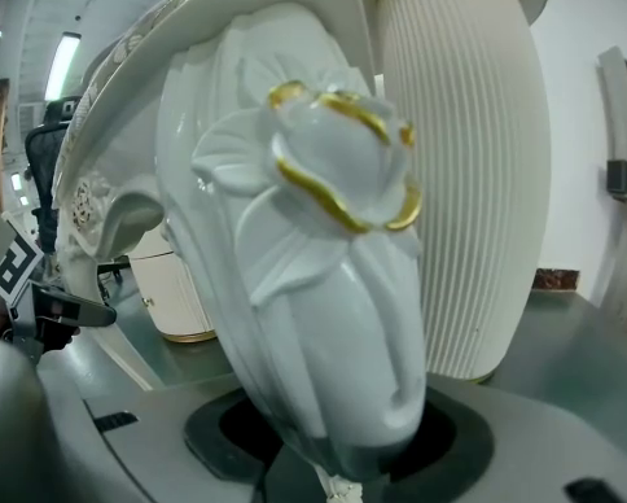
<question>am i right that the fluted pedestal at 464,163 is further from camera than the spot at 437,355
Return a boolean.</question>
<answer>false</answer>
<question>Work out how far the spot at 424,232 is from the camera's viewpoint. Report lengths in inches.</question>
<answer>7.4 inches</answer>
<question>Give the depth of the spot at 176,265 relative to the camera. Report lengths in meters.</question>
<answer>0.363 meters</answer>
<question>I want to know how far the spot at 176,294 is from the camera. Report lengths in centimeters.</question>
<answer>37.6 centimeters</answer>
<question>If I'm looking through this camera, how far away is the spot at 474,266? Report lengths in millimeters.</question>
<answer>152 millimeters</answer>
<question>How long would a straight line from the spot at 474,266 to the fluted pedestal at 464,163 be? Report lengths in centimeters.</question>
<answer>9.7 centimeters</answer>
